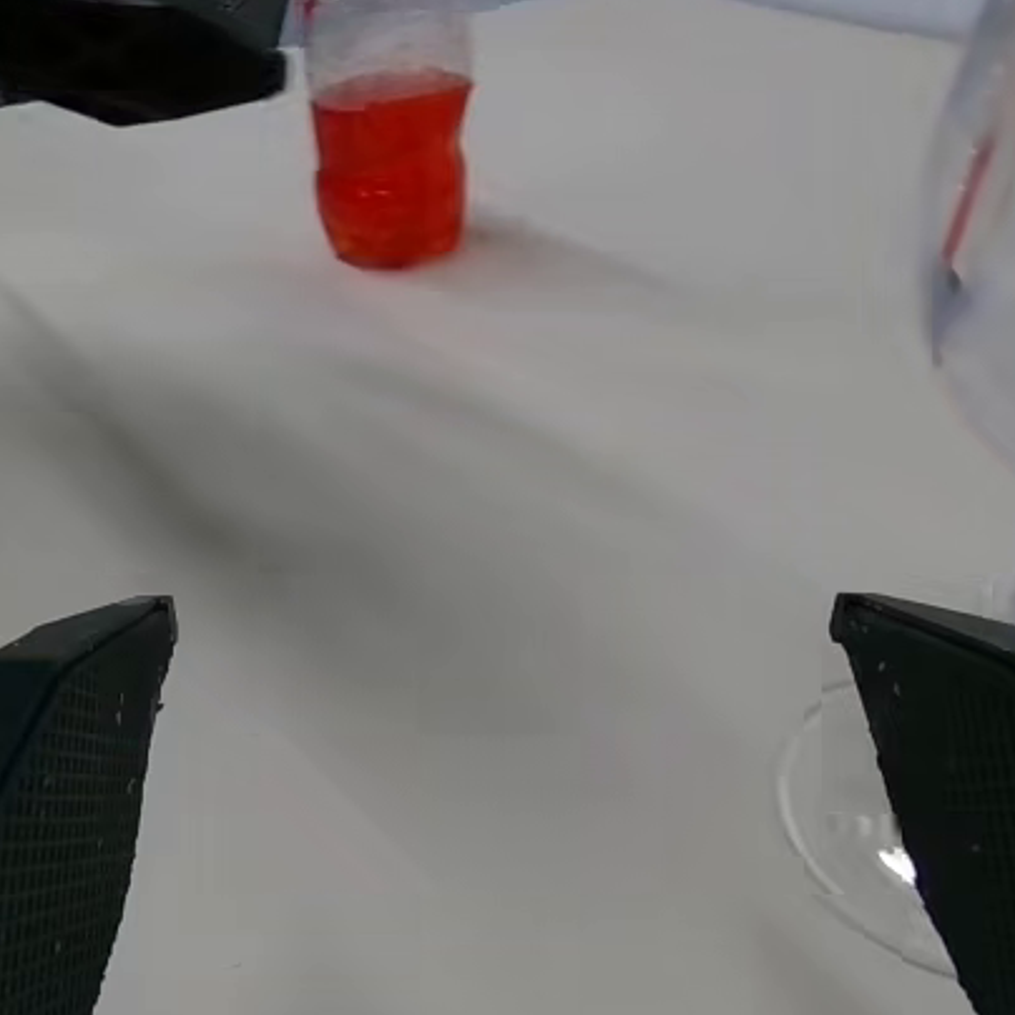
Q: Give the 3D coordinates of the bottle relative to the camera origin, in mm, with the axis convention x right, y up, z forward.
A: (-8, 177, 360)
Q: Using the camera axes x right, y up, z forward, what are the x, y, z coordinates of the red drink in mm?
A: (-9, 153, 373)
